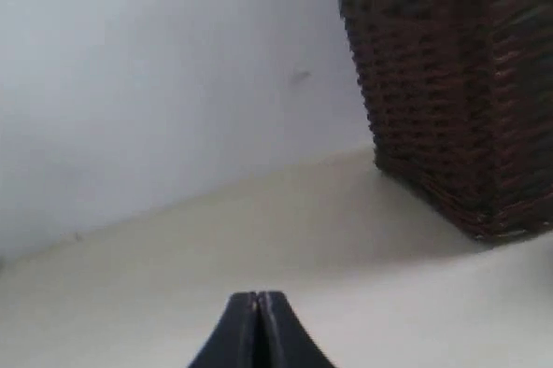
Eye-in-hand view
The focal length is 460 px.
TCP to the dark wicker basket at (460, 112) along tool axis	0.297 m
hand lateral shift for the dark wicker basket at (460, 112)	right by 0.175 m
